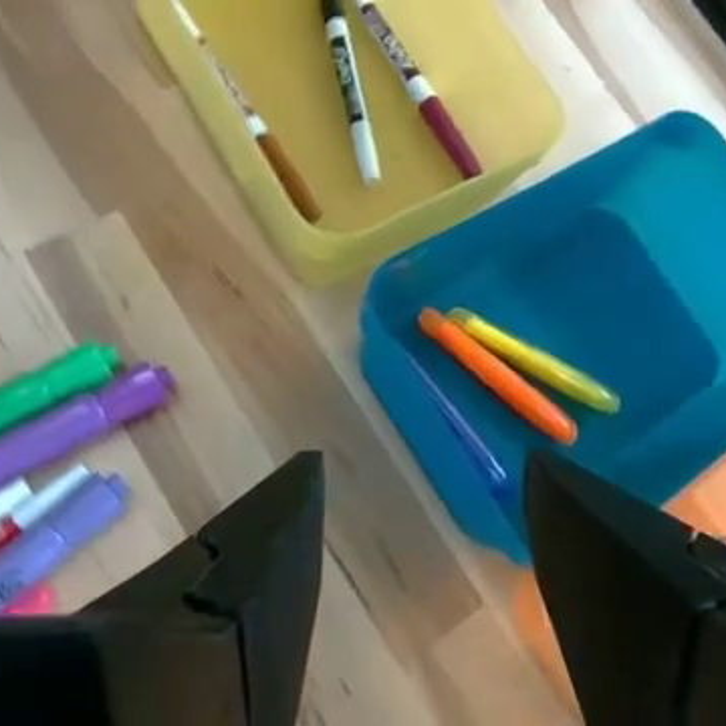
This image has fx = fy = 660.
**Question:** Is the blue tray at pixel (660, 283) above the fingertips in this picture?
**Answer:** Yes

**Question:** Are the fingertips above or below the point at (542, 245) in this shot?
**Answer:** Below

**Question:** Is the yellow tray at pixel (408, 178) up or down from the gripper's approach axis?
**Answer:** Up

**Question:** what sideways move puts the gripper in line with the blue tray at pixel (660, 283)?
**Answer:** Right: 14 centimeters

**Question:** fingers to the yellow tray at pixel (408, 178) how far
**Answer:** 24 centimeters

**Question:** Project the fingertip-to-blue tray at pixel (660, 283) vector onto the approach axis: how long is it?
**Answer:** 24 centimeters

